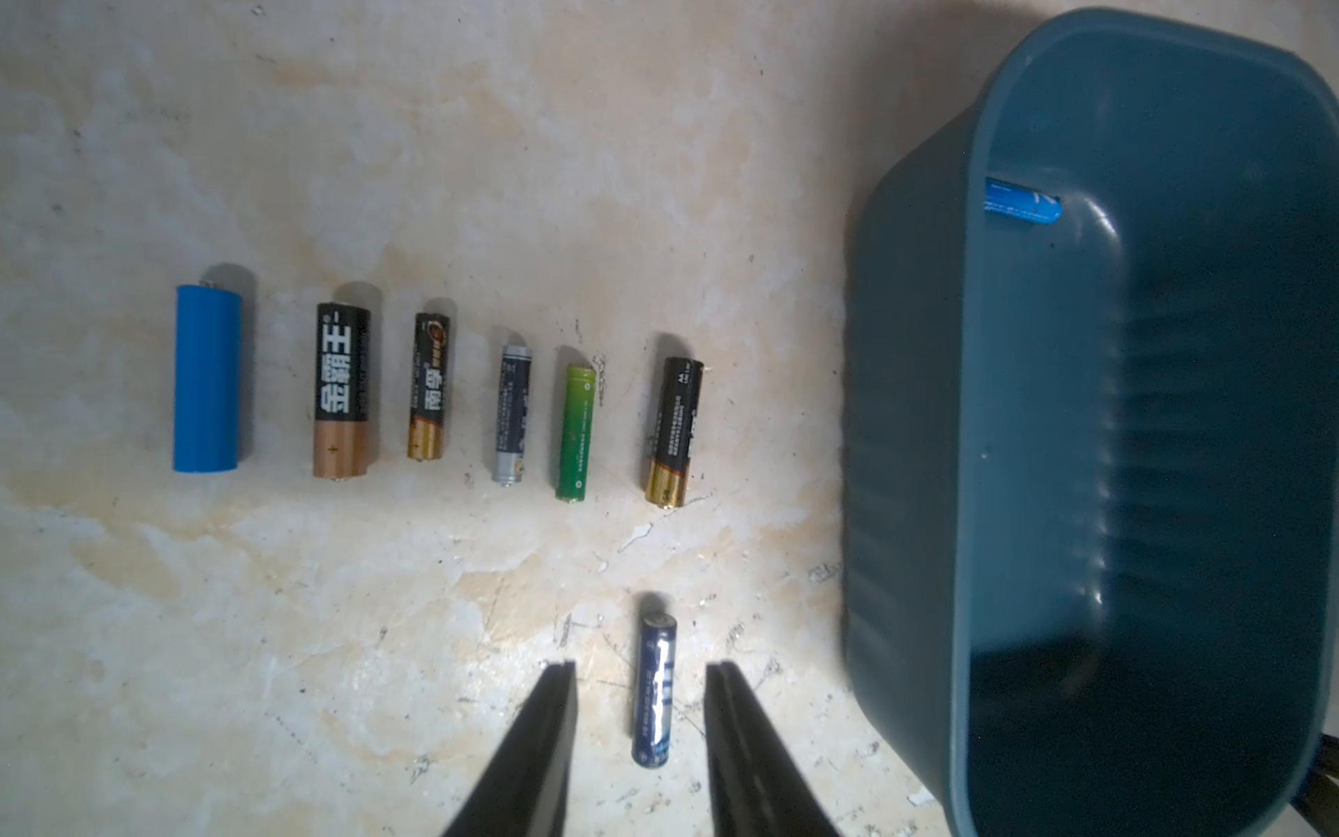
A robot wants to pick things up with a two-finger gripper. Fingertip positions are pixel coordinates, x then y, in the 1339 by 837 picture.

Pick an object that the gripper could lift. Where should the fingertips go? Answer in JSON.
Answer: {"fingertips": [[604, 684], [695, 679]]}

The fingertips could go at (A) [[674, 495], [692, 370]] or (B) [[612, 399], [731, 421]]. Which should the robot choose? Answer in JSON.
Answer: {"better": "B", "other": "too_narrow"}

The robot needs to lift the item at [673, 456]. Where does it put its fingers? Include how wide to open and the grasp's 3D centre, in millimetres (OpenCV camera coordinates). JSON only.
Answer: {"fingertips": [[621, 423], [716, 437]], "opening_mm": 35, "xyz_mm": [6, 4, 169]}

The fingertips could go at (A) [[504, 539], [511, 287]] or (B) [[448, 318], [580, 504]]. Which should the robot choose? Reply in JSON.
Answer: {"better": "A", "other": "slips"}

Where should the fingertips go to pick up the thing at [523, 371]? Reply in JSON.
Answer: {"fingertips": [[491, 536], [533, 292]]}

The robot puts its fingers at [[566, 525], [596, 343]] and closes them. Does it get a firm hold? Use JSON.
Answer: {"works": true}

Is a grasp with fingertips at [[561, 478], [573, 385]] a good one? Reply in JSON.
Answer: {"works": false, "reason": "too_narrow"}

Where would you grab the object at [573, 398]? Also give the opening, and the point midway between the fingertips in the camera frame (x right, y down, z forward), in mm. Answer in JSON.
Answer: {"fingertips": [[573, 538], [581, 325]], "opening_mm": 69, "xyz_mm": [-27, 4, 163]}

